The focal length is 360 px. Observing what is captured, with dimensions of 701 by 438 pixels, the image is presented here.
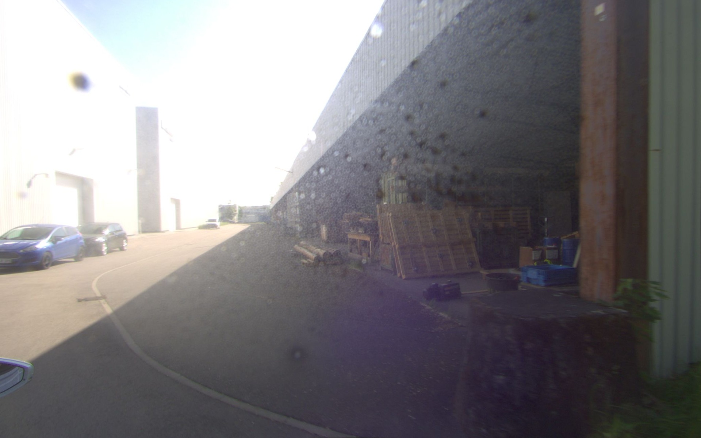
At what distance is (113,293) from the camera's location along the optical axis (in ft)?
26.5

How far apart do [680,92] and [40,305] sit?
9907mm

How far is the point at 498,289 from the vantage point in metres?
5.68

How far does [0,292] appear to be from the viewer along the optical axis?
818 cm

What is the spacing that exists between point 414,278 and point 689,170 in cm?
543

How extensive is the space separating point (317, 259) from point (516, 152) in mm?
14103

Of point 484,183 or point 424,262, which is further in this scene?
point 484,183

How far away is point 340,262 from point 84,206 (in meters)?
24.2

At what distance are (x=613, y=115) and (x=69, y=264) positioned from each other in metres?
16.2

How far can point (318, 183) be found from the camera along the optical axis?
4019cm

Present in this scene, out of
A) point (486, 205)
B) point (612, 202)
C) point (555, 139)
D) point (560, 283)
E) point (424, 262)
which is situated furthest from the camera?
point (555, 139)

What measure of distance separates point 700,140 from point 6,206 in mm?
23772

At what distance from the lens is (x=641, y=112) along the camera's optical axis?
2794 mm

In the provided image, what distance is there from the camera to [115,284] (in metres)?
9.27

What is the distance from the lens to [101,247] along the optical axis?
16452 mm

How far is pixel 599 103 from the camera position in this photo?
2.79 meters

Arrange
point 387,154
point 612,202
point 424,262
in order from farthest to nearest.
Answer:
point 387,154 → point 424,262 → point 612,202

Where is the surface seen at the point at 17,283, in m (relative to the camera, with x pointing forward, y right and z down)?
(9.33, -8.68, 1.44)

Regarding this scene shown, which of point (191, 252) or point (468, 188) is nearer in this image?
point (468, 188)

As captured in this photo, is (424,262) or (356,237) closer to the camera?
(424,262)

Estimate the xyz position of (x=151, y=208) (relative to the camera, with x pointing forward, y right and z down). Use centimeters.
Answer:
(4318, -2405, -204)

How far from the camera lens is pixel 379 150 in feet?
70.6

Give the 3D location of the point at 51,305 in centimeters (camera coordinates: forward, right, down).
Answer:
(701, -585, 150)
